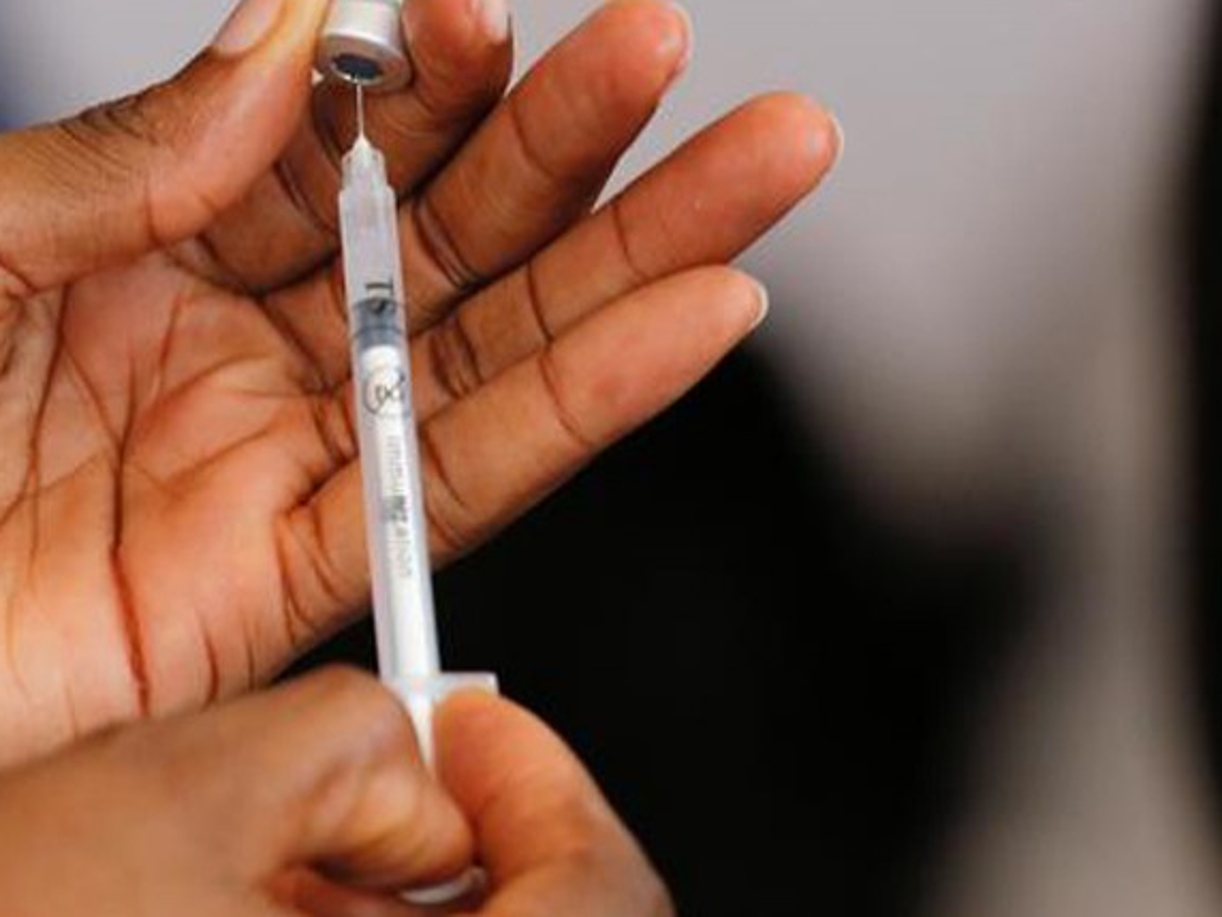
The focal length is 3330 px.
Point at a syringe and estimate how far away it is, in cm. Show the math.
Position in the image: (392, 441)
Opposite edges: (359, 133), (430, 762)
Apparent size = √((430 − 359)² + (762 − 133)²) = 633 px
Physical size ≈ 7.3 cm
Depth = focal length × physical size / apparent size = 3330 × 7.3 / 633 = 38.4 cm
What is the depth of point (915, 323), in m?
0.503
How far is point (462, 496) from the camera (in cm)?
40.6
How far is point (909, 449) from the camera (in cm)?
50.7
